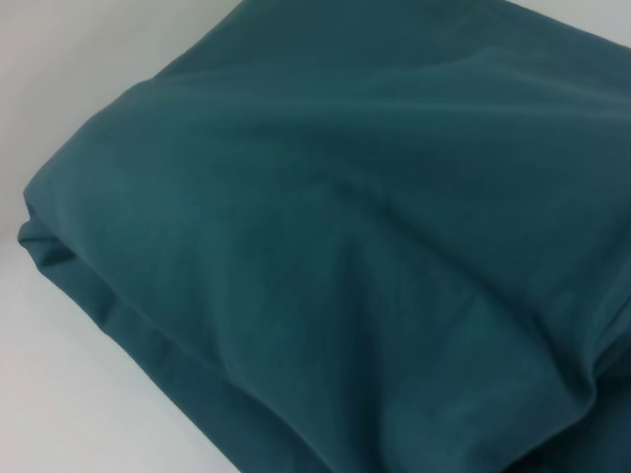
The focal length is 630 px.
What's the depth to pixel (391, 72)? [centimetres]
32 centimetres
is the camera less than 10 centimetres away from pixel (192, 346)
no
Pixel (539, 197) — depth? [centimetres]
26 centimetres
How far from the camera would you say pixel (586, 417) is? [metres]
0.22 metres
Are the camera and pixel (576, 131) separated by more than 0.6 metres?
no
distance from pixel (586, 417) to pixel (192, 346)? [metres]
0.15 metres
